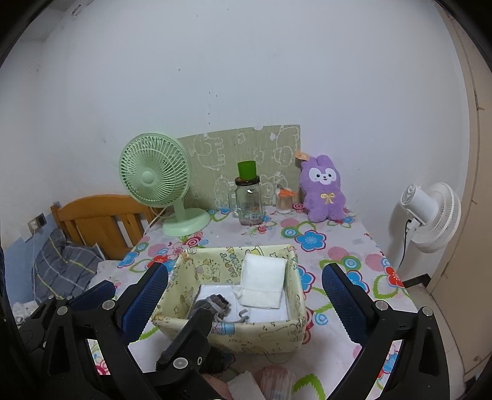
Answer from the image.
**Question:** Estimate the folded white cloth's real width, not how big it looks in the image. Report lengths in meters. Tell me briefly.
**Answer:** 0.070 meters, roughly.

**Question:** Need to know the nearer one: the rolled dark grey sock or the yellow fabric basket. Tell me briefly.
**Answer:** I'd say the yellow fabric basket.

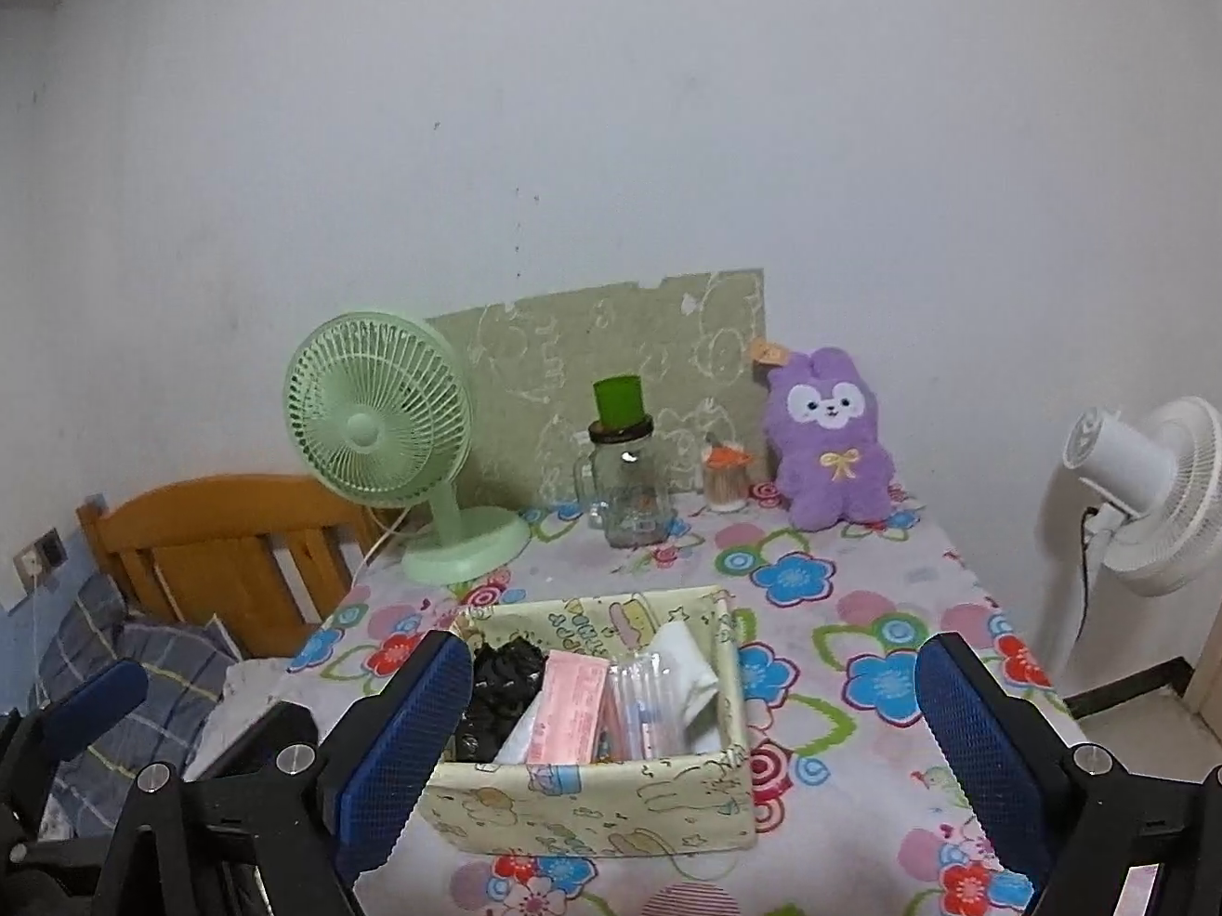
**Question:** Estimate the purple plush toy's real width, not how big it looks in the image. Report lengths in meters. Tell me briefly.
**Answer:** 0.124 meters, roughly.

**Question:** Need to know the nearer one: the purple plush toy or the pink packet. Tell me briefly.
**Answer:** I'd say the pink packet.

